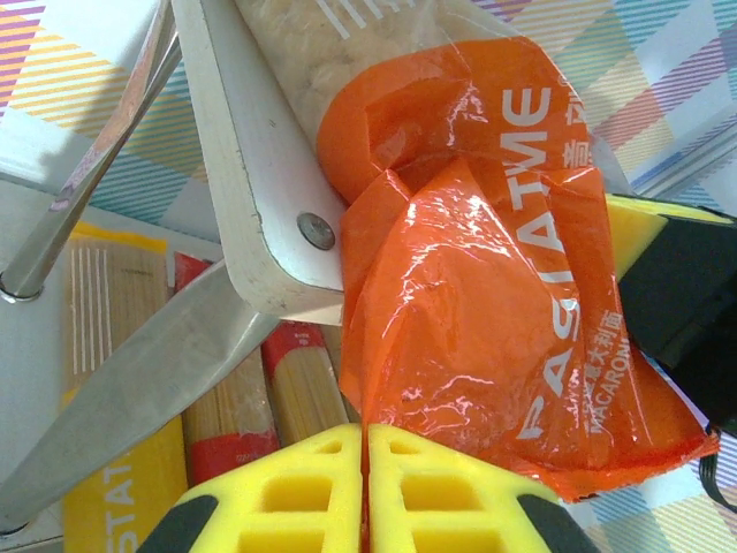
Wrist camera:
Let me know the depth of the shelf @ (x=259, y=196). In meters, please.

Depth: 0.115 m.

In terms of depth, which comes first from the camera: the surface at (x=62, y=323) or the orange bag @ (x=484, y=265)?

It looks like the orange bag @ (x=484, y=265) is nearer.

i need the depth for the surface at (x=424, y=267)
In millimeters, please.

I'd estimate 111 mm.

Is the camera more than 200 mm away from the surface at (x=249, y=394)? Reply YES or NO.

YES

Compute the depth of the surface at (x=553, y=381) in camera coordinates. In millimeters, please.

126 mm, roughly.

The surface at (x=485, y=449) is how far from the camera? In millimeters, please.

Roughly 115 mm from the viewpoint.

